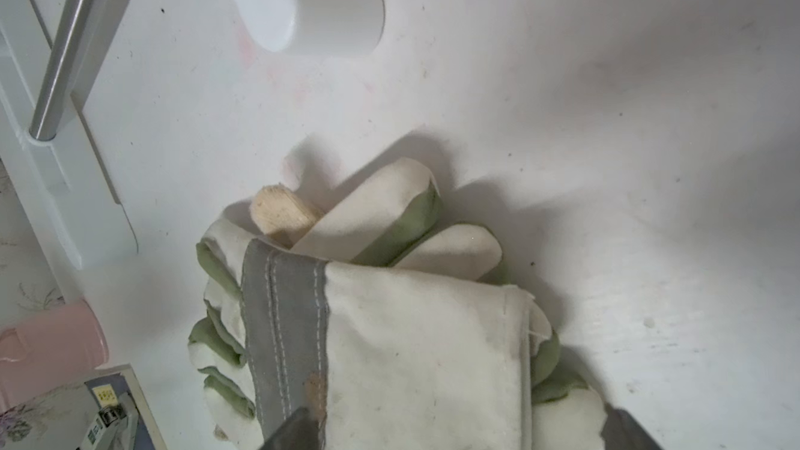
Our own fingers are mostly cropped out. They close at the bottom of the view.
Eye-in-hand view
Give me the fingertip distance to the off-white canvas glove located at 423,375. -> roughly 2.2 in
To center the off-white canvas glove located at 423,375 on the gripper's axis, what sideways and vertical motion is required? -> left: 0.5 in / down: 1.2 in
